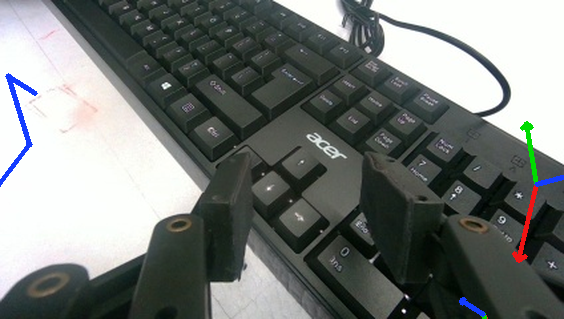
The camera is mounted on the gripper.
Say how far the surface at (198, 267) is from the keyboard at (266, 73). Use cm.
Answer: ~13.9 centimeters
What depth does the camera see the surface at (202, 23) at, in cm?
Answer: Approximately 20.1 centimeters.
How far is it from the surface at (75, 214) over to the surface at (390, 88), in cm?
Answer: 17.8 centimeters
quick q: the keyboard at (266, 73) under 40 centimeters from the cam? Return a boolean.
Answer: True
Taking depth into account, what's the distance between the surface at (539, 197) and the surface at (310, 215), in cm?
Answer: 9.9 centimeters
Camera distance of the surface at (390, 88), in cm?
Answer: It's about 16.2 centimeters away.
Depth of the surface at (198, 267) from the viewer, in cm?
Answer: Estimated at 5.4 centimeters.
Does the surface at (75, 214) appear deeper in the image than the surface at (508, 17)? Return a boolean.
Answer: False
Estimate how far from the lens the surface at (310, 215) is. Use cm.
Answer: It's roughly 12.1 centimeters from the lens.
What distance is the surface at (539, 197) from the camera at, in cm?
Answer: About 12.4 centimeters.
